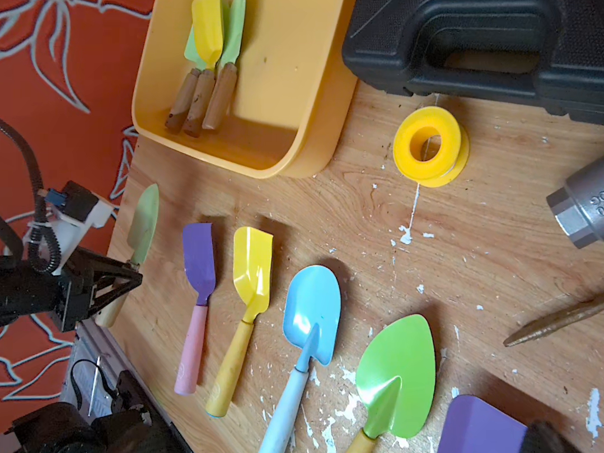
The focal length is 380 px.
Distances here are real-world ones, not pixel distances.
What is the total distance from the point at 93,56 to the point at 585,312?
76.6 centimetres

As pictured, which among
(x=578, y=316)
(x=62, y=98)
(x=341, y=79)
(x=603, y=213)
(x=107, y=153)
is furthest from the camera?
(x=107, y=153)

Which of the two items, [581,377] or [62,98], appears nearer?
[581,377]

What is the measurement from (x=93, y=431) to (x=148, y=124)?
1.273ft

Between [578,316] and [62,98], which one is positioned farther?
[62,98]

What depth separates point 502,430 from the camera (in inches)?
9.63

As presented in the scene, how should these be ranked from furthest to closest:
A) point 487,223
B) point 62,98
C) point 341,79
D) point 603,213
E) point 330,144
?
point 62,98, point 330,144, point 341,79, point 487,223, point 603,213

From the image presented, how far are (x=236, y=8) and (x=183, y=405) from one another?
1.660 ft

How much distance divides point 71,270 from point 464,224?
17.02 inches

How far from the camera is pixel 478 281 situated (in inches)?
11.14

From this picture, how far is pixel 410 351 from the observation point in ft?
0.997

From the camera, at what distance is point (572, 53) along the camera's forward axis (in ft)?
0.657

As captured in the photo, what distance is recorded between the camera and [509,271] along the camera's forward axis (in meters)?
0.268

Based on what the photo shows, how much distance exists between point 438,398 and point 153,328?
0.458 meters

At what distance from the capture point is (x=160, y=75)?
0.580 m

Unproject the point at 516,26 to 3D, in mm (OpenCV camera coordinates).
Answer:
(145, -125, 239)

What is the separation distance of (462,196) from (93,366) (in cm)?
71.7

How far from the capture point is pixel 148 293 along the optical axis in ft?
2.060

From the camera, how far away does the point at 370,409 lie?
0.330 m

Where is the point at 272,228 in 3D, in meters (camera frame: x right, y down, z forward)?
(-0.032, 0.002, 0.450)

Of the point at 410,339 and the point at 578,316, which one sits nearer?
the point at 578,316

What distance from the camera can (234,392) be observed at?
1.514 ft

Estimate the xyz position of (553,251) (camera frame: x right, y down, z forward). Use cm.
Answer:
(18.0, 1.6, 25.0)
